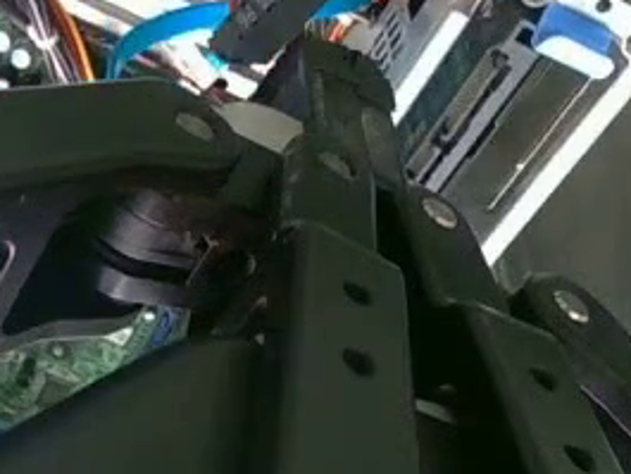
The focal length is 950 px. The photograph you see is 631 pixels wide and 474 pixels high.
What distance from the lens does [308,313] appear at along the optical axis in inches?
3.36

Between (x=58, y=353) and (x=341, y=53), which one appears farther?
(x=58, y=353)

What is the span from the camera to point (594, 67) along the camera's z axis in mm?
196

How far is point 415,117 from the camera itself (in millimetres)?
226

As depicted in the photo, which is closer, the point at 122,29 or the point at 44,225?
the point at 44,225

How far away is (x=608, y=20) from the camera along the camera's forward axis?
0.194 m

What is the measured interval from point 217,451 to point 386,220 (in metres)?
0.056

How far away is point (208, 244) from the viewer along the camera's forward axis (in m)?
0.112

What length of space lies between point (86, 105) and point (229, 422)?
0.042 meters

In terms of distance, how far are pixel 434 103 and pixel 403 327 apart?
0.450 feet

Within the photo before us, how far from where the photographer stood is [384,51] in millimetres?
244

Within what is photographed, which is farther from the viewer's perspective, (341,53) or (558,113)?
(558,113)

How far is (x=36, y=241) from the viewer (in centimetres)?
9.8

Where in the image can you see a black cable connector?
(279, 17)

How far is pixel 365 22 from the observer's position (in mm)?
267

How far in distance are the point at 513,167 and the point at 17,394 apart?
0.322m

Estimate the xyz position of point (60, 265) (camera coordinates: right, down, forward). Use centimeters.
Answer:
(-2.9, 0.3, 10.6)

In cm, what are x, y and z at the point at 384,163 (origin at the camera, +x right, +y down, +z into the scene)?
(1.0, -1.1, 13.6)
